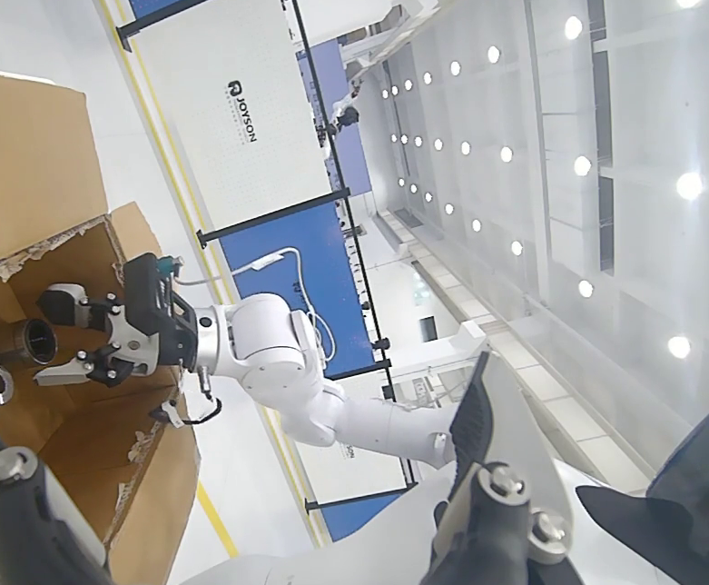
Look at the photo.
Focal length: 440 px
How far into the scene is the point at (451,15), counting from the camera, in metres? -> about 7.479 metres
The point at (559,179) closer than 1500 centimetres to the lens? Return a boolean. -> true
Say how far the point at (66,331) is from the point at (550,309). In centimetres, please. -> about 742.7 centimetres
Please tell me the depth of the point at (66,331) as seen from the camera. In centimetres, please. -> about 45.7 centimetres
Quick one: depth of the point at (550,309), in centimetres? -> about 713.1 centimetres
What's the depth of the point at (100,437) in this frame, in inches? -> about 16.9 inches
